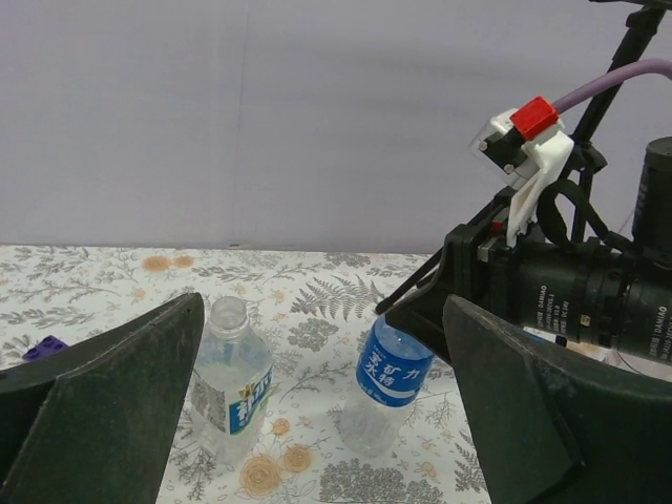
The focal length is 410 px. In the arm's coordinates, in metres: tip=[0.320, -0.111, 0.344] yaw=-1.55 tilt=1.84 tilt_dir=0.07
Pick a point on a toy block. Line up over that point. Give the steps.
Toy block: at (42, 347)
Where the gripper would land: below the picture
Error right in the picture: about -0.241 m
Error up in the picture: about 0.164 m
Picture right, in the arm's axes = (cos(yaw), sin(yaw)) = (cos(-1.55), sin(-1.55)) = (0.021, -1.000)
Picture up, in the arm's axes = (-sin(yaw), cos(yaw)) = (1.000, 0.021)
Move = error right * picture right + error up * picture up = -0.241 * (0.021, -1.000) + 0.164 * (1.000, 0.021) = (0.159, 0.244) m
New position = tip + move = (0.320, -0.111) + (0.159, 0.244) = (0.479, 0.133) m
Length of the move = sqrt(0.159^2 + 0.244^2) = 0.291 m
Lined up before moving (within 0.02 m)? 0.291 >= 0.02, so no
